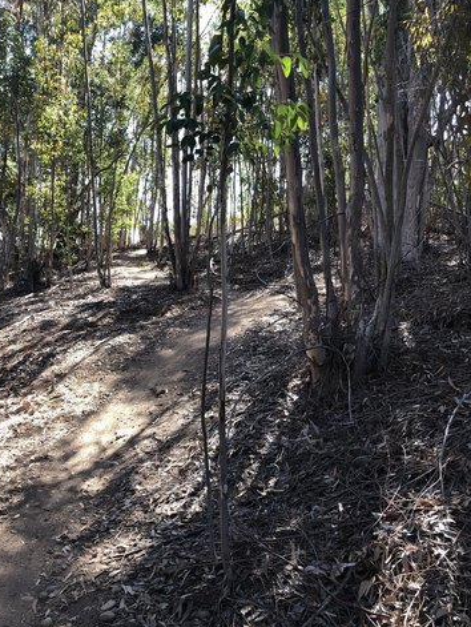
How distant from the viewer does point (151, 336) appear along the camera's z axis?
328 inches

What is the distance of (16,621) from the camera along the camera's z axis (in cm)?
357

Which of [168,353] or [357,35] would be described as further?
[168,353]

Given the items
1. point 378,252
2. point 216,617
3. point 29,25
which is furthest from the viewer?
point 29,25

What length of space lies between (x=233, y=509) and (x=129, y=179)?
1125 centimetres

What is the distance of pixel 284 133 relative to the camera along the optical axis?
290cm

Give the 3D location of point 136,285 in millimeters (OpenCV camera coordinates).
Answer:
(-1824, -515, 12183)

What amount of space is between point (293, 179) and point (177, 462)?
2.18 meters

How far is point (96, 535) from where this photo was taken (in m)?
4.24

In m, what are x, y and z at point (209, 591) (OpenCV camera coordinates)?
(-0.13, 1.41, 3.43)

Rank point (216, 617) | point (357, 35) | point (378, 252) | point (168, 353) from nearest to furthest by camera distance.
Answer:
1. point (216, 617)
2. point (357, 35)
3. point (378, 252)
4. point (168, 353)

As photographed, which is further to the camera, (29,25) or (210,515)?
(29,25)

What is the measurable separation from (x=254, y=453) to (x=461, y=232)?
336cm

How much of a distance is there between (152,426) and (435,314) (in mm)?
2583

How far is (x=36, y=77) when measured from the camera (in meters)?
12.9

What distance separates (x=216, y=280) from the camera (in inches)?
470

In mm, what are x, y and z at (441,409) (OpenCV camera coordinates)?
(1268, 590, 4169)

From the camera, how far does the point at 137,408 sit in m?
6.19

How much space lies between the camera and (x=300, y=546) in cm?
352

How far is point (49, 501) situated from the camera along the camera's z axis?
4735 mm

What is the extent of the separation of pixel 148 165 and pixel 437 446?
18528mm

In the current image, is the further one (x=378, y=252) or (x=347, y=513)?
(x=378, y=252)

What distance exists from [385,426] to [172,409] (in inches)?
89.8
